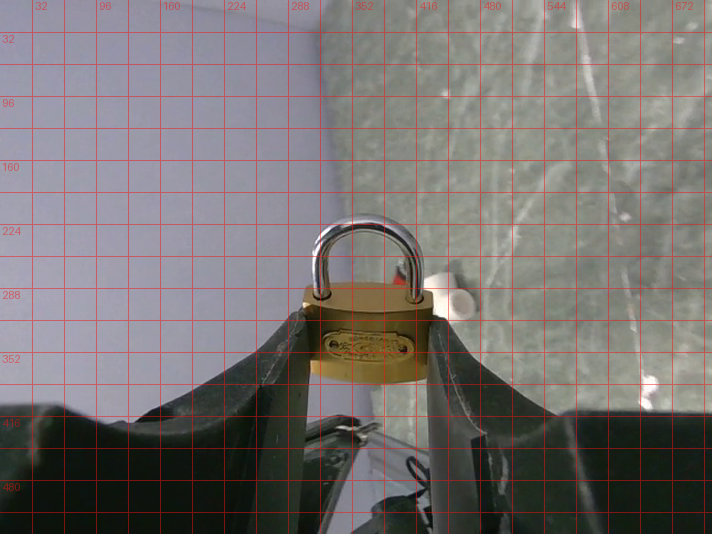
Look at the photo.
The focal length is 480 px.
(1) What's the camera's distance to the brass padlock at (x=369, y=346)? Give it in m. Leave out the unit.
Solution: 0.138
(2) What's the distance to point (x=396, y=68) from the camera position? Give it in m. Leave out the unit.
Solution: 0.616
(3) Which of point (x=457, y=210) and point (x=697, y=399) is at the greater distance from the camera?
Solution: point (x=457, y=210)
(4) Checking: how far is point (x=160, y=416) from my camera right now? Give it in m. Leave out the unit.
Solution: 0.074
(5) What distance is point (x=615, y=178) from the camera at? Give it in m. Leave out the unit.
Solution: 0.351
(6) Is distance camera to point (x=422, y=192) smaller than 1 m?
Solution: Yes
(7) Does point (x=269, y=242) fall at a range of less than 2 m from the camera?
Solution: Yes
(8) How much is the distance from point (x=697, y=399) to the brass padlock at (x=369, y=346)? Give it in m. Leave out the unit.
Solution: 0.297
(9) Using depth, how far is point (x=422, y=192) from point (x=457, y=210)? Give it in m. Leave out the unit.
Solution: 0.074
